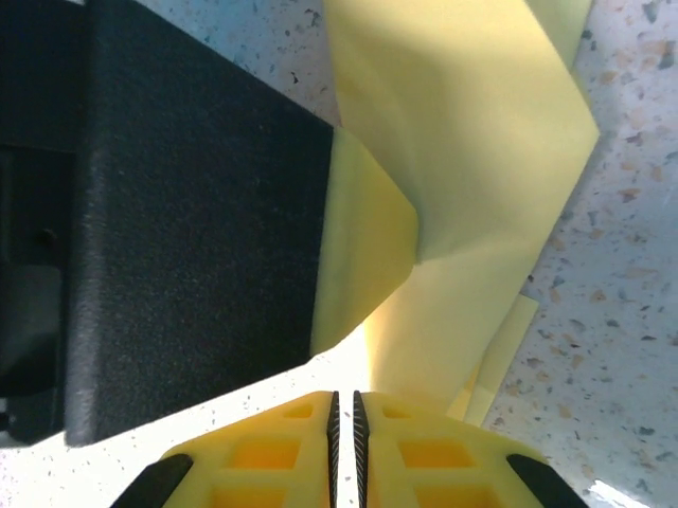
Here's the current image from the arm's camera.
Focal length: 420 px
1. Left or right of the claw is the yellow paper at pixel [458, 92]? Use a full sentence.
Relative to my fingers, the yellow paper at pixel [458, 92] is on my right.
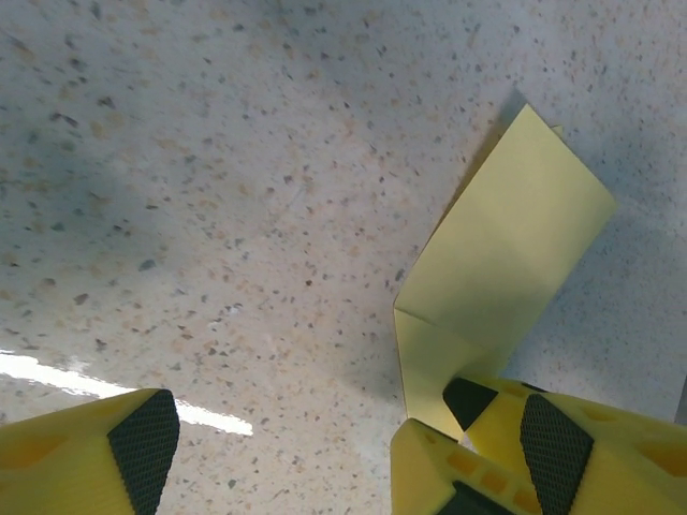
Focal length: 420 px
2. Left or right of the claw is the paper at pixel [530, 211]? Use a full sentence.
Relative to my fingers, the paper at pixel [530, 211] is on my right.
